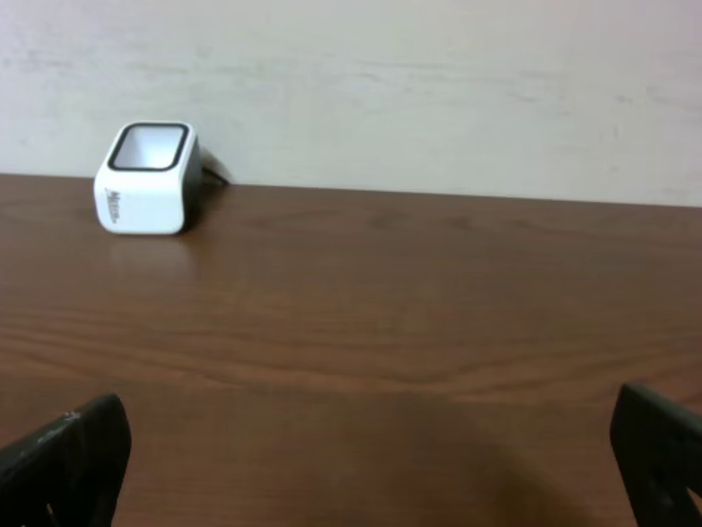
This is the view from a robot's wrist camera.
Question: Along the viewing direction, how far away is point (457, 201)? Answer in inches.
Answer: The camera is 23.0 in from point (457, 201).

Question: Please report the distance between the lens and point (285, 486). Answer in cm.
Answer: That's 25.8 cm.

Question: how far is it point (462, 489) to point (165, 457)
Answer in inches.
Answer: My estimate is 6.6 in.

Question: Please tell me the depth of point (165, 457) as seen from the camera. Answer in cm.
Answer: I'd estimate 27.3 cm.

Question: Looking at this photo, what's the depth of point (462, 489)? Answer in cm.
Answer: Close to 25.9 cm.

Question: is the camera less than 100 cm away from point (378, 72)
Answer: yes

